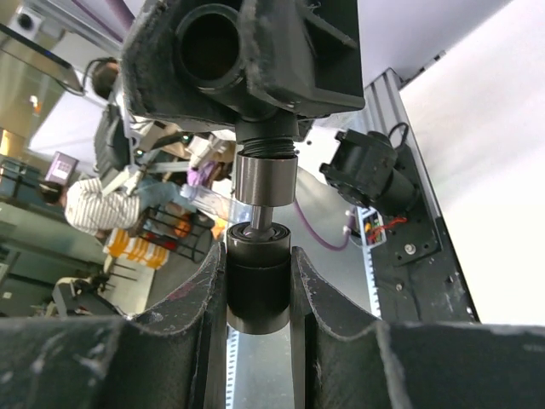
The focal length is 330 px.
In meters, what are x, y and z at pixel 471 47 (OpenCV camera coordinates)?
(0.311, -0.250, 0.516)

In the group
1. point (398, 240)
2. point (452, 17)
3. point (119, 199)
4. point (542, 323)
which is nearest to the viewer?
point (542, 323)

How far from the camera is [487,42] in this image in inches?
19.46

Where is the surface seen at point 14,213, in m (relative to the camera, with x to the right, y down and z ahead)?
(-3.122, 0.074, 3.998)

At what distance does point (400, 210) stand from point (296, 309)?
40.2 cm

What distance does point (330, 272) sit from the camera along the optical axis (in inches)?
22.16

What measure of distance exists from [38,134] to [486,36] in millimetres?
3896

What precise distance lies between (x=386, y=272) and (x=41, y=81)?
12.828 ft

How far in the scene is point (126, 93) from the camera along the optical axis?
0.220ft

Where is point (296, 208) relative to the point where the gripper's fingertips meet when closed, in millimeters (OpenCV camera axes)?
(56, -18, 568)

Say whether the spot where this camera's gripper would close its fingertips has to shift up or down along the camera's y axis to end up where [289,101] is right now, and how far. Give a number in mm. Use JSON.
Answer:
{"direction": "up", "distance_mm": 47}

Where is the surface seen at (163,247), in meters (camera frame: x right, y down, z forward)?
(-1.171, 0.434, 3.600)

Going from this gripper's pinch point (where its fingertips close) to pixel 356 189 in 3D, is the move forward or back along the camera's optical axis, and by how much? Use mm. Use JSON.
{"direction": "forward", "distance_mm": 261}

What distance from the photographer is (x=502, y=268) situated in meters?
0.355

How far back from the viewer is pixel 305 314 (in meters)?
0.081

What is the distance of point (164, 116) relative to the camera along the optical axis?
76mm

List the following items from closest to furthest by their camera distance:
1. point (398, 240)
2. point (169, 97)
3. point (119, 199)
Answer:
point (169, 97)
point (398, 240)
point (119, 199)

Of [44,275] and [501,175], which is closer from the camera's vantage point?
[501,175]

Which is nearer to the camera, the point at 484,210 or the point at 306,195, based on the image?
the point at 484,210

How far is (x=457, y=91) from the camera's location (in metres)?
0.502

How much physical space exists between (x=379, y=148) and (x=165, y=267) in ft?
13.059

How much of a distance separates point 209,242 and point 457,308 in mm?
3011

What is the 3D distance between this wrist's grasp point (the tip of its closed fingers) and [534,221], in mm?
345

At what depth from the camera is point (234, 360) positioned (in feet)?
2.227

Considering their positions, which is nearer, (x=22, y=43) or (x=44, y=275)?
(x=22, y=43)

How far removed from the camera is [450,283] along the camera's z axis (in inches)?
15.49

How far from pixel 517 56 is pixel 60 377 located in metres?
0.585
